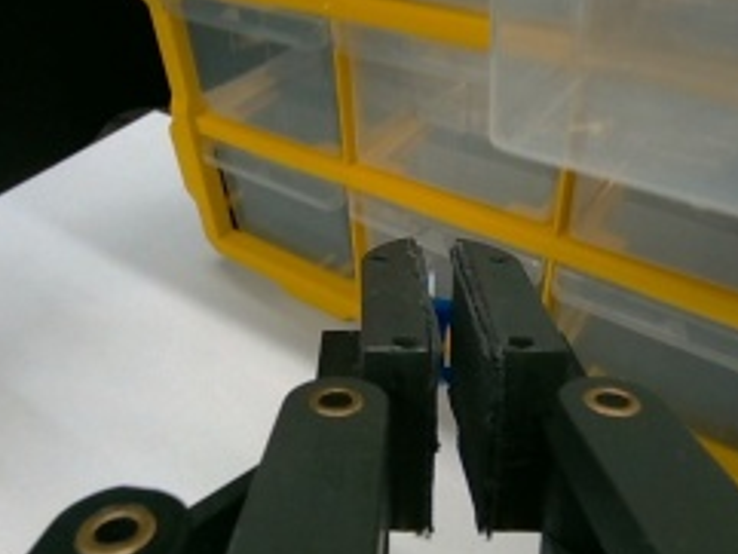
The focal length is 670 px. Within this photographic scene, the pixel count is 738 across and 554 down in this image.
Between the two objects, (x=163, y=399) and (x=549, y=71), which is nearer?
(x=549, y=71)

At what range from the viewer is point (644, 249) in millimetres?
283

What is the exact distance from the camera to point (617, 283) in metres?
0.295

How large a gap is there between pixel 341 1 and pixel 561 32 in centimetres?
16.8

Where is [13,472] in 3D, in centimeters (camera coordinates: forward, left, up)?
(37.2, 19.6, -10.8)

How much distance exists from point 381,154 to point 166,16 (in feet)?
0.498

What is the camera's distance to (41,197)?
0.584 m

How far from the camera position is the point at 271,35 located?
330mm

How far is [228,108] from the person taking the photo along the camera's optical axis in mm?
406

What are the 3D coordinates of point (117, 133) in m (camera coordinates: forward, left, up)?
(0.662, 0.250, 0.144)

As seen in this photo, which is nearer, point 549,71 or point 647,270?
point 549,71

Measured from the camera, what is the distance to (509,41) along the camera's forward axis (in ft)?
0.547

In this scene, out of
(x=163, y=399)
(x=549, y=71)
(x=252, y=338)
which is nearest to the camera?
(x=549, y=71)

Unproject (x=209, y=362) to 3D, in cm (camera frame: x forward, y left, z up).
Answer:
(42.4, 10.0, -5.4)

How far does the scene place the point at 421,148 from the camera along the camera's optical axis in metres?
0.330

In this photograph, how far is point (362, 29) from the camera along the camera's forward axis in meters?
0.300

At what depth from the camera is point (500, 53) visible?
0.171m

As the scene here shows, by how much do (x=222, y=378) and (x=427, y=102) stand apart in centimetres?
21.2

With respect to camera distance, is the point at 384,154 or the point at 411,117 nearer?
the point at 411,117

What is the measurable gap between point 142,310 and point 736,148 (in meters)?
0.399

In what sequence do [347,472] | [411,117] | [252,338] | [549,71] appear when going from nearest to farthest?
[347,472] < [549,71] < [411,117] < [252,338]

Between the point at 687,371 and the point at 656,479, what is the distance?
28.2cm

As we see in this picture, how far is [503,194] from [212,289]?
242mm
